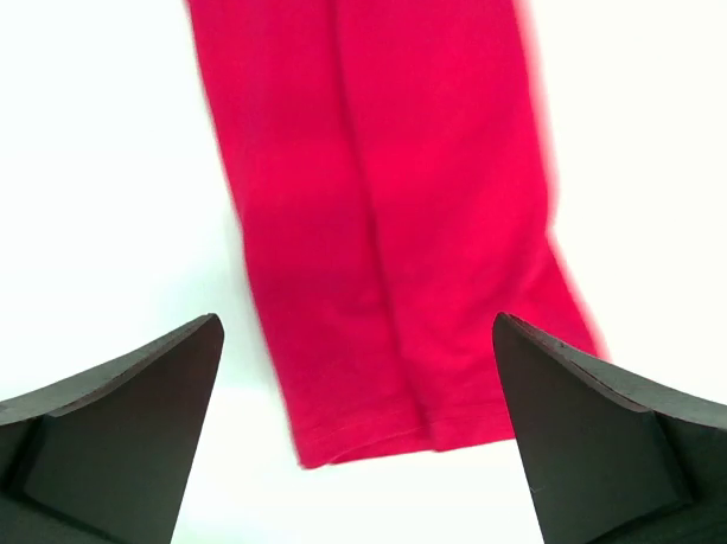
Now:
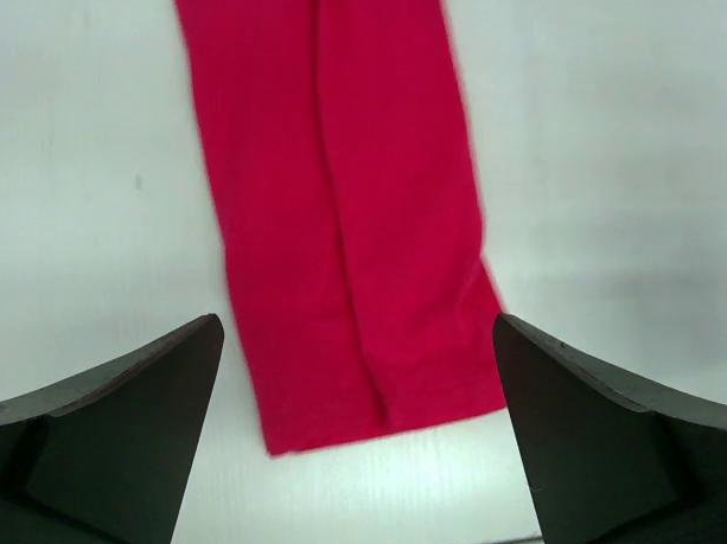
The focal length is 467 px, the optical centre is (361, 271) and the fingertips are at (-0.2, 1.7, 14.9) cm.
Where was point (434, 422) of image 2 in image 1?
[492, 437]
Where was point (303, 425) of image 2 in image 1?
[338, 434]
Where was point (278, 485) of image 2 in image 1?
[312, 498]
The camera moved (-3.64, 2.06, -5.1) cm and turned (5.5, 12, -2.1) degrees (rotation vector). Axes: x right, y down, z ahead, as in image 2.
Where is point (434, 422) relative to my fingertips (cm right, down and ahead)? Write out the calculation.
Match in image 1: (492, 437)
Lens distortion: small
Corrected for the turn = (492, 437) rotated by (-5.5, -12, 2.1) degrees = (387, 486)
Disparity in y = 486 - 422 = 64 px
Pixels from centre = 486 - 271 = 215 px
Depth = (focal length * move down - pixels from centre * move ahead) / disparity = (467 * 2.06 - 215 * (-5.1)) / 64 = (962.02 - (-1096.5)) / 64 = 2058.52 / 64 = 32.2 cm
Right of the camera = (x - centre x) * depth / focal length = (434 - 361) * 32.2 / 467 = 5.0 cm
Down from the camera = (y - centre y) * depth / focal length = (422 - 271) * 32.2 / 467 = 10.4 cm
Offset = (right, down, depth) - fingertips = (5.0, 10.4, 32.2) - (-0.2, 1.7, 14.9) = (5.2, 8.7, 17.3) cm
If I closed now, would that point be between the fingertips? no
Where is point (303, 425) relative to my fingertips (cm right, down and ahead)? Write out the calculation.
Match in image 1: (338, 434)
Lens distortion: small
Corrected for the turn = (338, 434) rotated by (-5.5, -12, 2.1) degrees = (227, 490)
Disparity in x = 227 - 303 = -76 px
Pixels from centre = 227 - 361 = -134 px
Depth = (focal length * move right - pixels from centre * move ahead) / disparity = (467 * (-3.64) - (-134) * (-5.1)) / (-76) = (-1699.88 - 683.4) / (-76) = -2383.28 / (-76) = 31.4 cm
Right of the camera = (x - centre x) * depth / focal length = (303 - 361) * 31.4 / 467 = -3.9 cm
Down from the camera = (y - centre y) * depth / focal length = (425 - 271) * 31.4 / 467 = 10.4 cm
Offset = (right, down, depth) - fingertips = (-3.9, 10.4, 31.4) - (-0.2, 1.7, 14.9) = (-3.7, 8.7, 16.5) cm
If I closed now, would that point be between the fingertips? no
